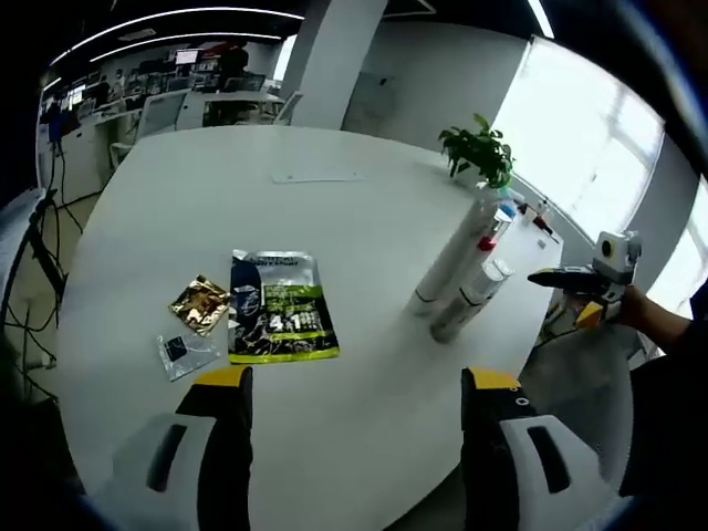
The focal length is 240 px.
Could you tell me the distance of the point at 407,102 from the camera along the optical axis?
263.6cm

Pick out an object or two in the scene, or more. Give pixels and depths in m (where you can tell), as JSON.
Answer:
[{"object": "potted plant", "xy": [478, 149], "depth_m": 0.837}, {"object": "green-and-black packet", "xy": [281, 310], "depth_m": 0.252}, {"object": "small clear sachet", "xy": [183, 352]}, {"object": "tall white tube", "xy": [451, 257], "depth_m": 0.245}, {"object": "gold sachet", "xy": [201, 301], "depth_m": 0.223}, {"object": "red collar", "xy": [487, 243], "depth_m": 0.255}]

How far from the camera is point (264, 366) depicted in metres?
0.201

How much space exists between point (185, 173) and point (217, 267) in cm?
33.6

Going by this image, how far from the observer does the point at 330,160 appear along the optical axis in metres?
0.654

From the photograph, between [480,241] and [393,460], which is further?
[480,241]

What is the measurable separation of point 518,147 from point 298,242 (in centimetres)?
258.8

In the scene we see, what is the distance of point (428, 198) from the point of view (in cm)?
67.2

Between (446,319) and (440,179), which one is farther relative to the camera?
(440,179)

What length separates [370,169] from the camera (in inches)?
27.44

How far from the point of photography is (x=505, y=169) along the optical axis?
2.700 ft

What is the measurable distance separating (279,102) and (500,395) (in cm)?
256.8

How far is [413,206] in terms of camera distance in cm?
58.3

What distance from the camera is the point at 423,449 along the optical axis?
0.177m

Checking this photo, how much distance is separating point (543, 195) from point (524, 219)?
1.260 metres

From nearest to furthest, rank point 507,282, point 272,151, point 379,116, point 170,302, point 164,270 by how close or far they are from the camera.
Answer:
point 170,302 → point 164,270 → point 507,282 → point 272,151 → point 379,116

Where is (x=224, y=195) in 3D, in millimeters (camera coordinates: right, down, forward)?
(-257, -134, 381)

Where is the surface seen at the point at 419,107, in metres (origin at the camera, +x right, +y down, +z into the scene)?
(0.816, -2.096, 2.532)
